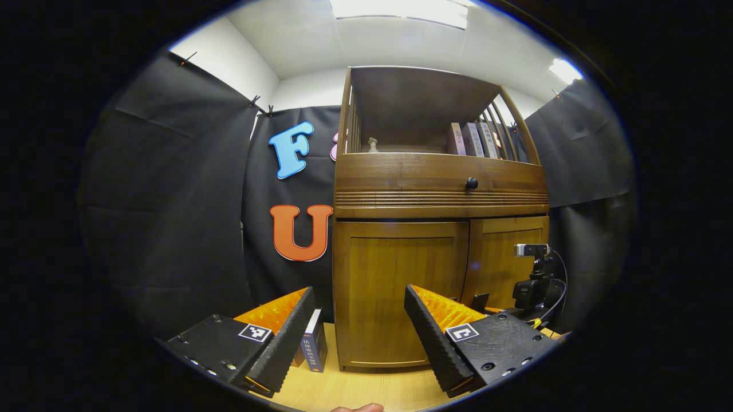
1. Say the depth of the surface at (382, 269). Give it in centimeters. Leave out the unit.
31.1
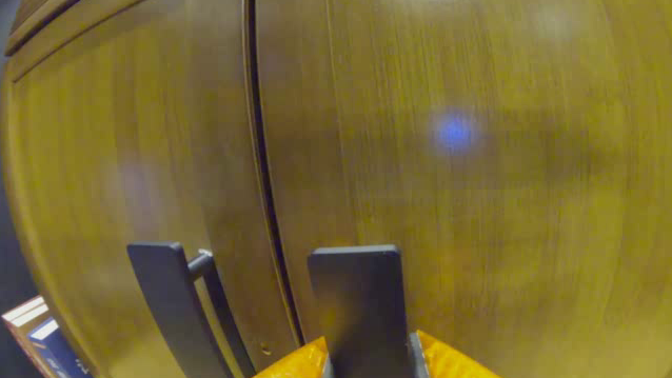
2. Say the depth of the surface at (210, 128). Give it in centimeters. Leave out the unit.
13.5
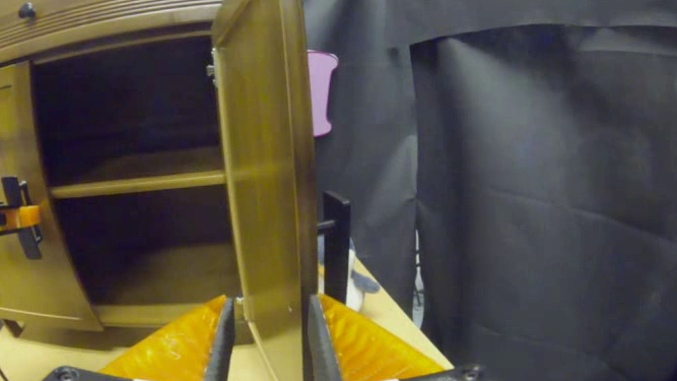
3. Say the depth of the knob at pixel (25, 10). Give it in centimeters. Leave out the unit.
20.7
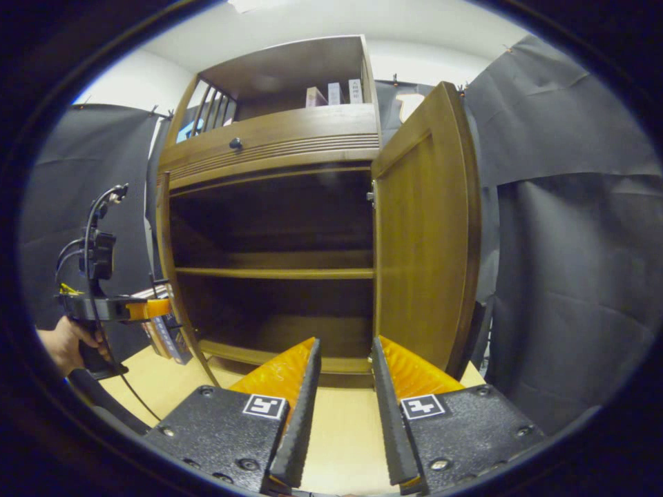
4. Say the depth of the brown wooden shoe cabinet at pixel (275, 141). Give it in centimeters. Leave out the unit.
37.3
